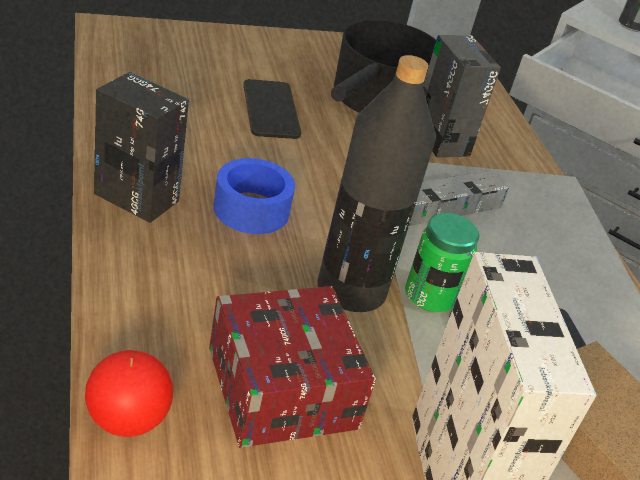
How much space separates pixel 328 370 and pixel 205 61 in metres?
0.758

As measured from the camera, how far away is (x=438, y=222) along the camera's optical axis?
40.29 inches

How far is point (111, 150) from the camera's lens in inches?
42.14

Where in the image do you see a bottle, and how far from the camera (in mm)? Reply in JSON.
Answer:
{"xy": [379, 190], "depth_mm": 933}

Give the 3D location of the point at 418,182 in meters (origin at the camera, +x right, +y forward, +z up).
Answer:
(0.107, 0.945, 0.062)

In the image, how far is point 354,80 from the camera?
1.248 meters

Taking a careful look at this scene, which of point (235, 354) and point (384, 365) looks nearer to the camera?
point (235, 354)

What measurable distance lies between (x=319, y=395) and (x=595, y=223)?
0.620m

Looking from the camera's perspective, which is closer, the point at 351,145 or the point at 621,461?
the point at 621,461

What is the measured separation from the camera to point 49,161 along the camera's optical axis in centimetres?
217.1

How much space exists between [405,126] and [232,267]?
0.981 ft

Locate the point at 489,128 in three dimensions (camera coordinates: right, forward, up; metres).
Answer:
(0.281, 1.448, 0.185)

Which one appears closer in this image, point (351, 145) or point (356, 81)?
point (351, 145)

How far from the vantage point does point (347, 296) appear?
1030 mm

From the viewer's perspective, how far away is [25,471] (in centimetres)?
149.0

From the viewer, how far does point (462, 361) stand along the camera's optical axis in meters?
0.792

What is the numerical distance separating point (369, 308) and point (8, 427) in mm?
833

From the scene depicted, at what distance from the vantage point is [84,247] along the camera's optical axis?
1046 mm
